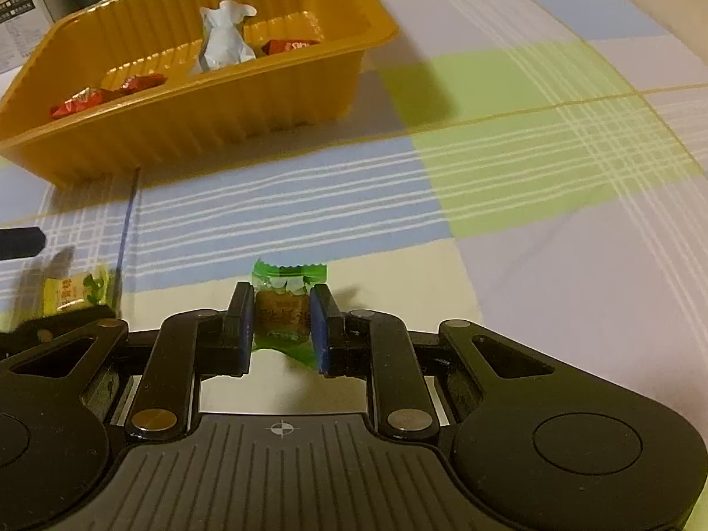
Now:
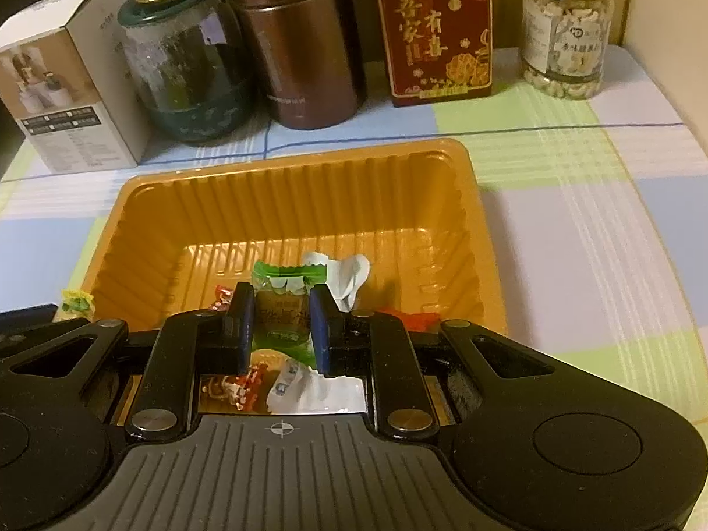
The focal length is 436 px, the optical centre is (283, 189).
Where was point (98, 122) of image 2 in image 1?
[32, 7]
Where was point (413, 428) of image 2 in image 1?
on the gripper
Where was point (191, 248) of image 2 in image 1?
[112, 71]
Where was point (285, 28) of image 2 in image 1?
out of view
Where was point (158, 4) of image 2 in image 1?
out of view
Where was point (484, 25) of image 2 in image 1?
out of view
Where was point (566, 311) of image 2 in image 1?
[445, 36]
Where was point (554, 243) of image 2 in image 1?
[426, 5]
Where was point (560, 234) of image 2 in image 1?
[430, 1]
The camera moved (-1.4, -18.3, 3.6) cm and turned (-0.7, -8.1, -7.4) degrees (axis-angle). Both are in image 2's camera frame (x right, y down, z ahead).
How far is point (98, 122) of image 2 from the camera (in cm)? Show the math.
Match in image 1: (32, 7)
Lens distortion: too large to triangulate
Depth ~ 41.4 cm
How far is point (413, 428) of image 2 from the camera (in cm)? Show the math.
Match in image 1: it moves with the camera, so can't triangulate
Depth ~ 5.4 cm
